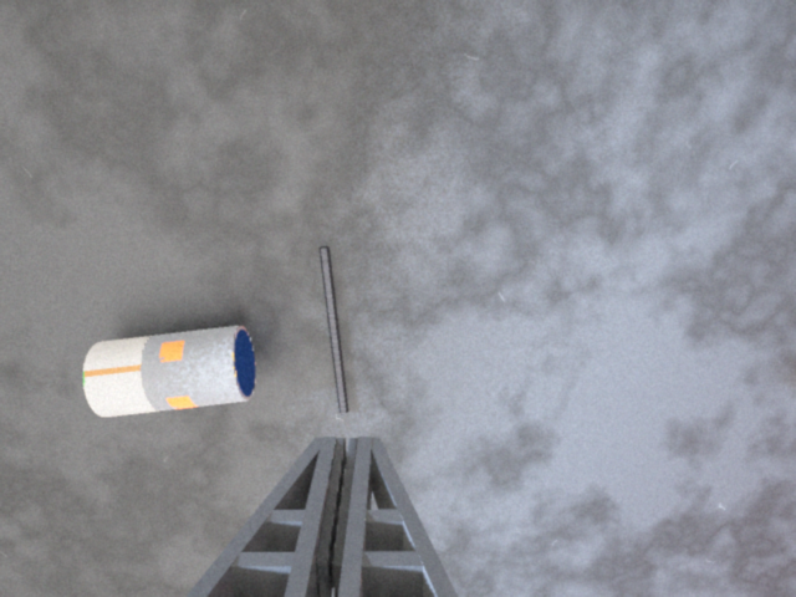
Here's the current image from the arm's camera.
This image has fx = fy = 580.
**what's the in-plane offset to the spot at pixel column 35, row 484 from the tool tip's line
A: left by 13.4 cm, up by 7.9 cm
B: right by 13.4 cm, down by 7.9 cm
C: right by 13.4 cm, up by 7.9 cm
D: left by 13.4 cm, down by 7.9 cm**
D

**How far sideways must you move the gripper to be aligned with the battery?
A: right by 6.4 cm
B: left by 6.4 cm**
B

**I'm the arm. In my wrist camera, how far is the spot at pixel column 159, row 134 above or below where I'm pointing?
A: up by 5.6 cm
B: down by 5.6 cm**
A

